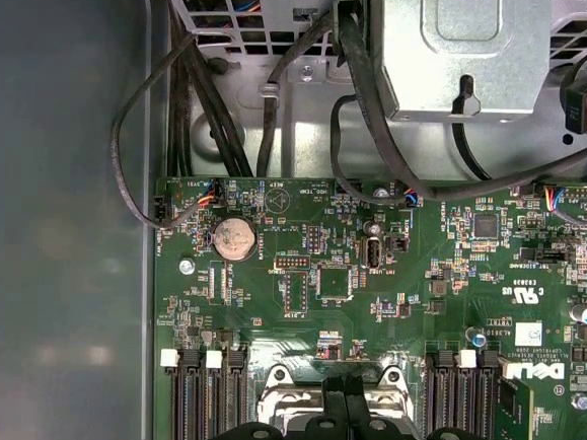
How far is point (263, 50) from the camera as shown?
7.87 inches

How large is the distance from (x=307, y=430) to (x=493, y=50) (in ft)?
0.38

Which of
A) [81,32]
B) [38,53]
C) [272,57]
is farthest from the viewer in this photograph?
[272,57]

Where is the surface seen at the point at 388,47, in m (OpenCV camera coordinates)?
(0.027, -0.049, 0.116)

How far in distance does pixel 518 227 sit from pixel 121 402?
0.20 meters

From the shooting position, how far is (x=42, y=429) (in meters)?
0.11

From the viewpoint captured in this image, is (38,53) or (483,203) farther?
(483,203)

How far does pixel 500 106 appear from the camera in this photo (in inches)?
4.55

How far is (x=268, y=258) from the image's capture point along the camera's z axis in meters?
0.20

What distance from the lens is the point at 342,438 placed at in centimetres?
9.5

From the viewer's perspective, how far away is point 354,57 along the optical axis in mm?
125

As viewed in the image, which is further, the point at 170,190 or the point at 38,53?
the point at 170,190

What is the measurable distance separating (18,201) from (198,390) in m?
0.12

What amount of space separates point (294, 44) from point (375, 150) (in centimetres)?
6.6

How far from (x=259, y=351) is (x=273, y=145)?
10.6cm

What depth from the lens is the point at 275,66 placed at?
21.6cm

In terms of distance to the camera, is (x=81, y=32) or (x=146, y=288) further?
(x=146, y=288)

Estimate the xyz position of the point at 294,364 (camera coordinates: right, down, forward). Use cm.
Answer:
(0.0, 7.1, 19.5)

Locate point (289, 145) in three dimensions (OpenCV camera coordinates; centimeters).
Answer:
(-0.2, -3.9, 21.3)

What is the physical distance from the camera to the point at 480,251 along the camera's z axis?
0.641 feet

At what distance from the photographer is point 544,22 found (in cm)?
11.6

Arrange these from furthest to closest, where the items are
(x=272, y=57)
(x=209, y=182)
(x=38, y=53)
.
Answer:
(x=272, y=57)
(x=209, y=182)
(x=38, y=53)

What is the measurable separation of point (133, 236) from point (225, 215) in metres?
0.04
